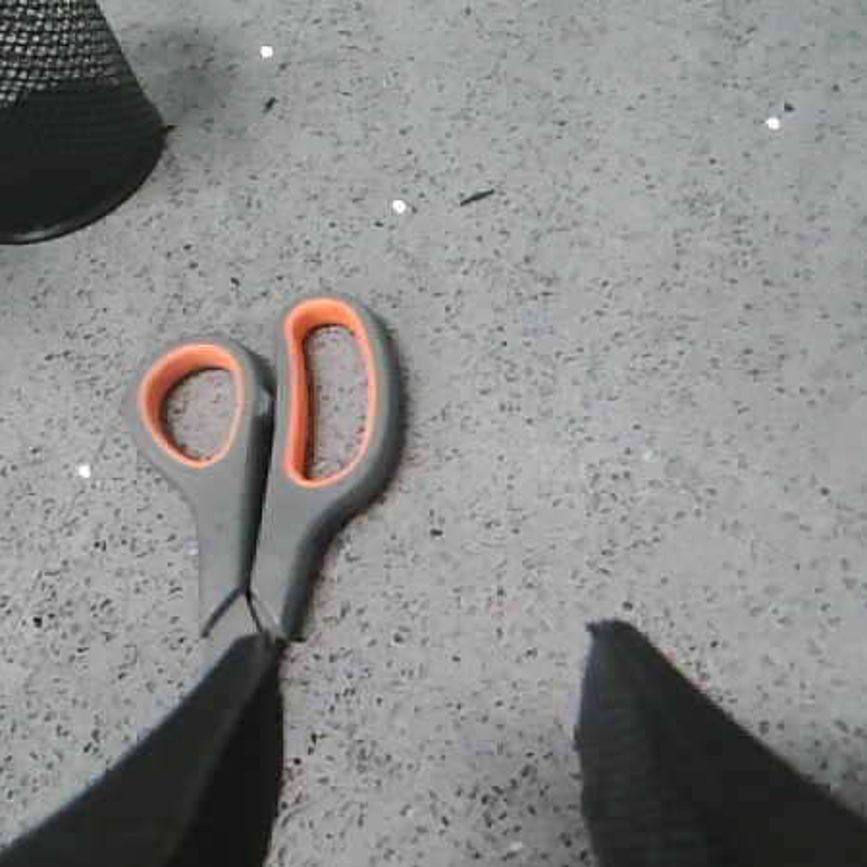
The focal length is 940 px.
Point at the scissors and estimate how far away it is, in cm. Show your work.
Pixel: (268, 519)
Edge pixels: (189, 506), (399, 436)
Apparent size = √((399 − 189)² + (506 − 436)²) = 221 px
Actual size ≈ 5.9 cm
Depth = focal length × actual size ÷ apparent size = 940 × 5.9 ÷ 221 = 25.1 cm
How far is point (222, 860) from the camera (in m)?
0.085
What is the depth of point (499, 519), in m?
0.245
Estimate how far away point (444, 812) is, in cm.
20.8
